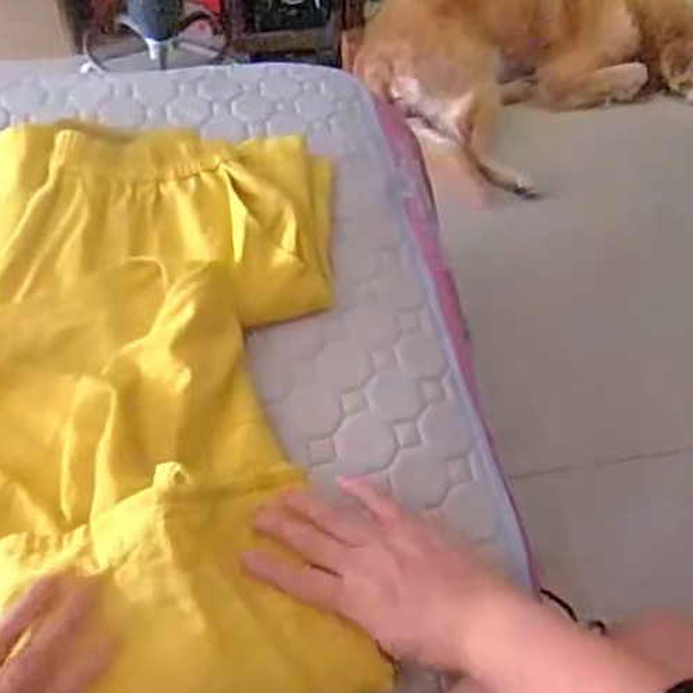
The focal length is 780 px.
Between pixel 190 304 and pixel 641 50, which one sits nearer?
pixel 190 304

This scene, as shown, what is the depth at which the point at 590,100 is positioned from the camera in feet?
5.89

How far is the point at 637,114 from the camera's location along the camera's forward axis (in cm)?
176.7

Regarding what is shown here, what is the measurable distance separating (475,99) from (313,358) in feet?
3.67

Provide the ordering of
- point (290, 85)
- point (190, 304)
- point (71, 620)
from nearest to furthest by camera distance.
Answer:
point (71, 620)
point (190, 304)
point (290, 85)

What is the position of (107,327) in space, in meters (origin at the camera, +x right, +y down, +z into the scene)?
(-0.200, -0.017, 0.659)

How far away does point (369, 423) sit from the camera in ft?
2.11

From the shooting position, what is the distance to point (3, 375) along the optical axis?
622 mm

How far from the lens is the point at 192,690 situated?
482mm

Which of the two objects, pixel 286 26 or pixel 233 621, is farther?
pixel 286 26

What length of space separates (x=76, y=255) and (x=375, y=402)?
284mm

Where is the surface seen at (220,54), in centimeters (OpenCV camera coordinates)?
(-28.0, -64.8, 168.9)

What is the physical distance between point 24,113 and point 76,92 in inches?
2.39

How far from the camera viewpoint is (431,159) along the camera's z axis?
1673 mm

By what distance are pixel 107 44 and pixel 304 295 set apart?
1.31 metres

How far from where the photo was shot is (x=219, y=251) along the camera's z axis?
0.68 metres

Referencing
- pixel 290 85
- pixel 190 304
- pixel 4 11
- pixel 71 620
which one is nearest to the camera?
pixel 71 620

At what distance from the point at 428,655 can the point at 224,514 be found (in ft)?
0.50

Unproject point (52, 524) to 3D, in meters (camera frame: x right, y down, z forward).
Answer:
(-0.204, 0.123, 0.558)

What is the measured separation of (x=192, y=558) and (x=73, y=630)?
7.7cm

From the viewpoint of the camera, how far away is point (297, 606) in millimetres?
515

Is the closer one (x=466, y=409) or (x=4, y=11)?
(x=466, y=409)

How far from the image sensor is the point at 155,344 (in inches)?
23.94
